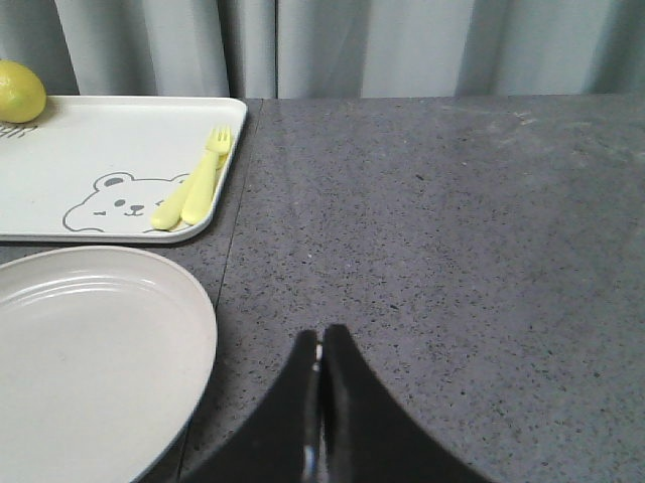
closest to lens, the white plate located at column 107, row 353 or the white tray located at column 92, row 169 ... the white plate
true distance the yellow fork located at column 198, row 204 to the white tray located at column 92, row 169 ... 13.9 centimetres
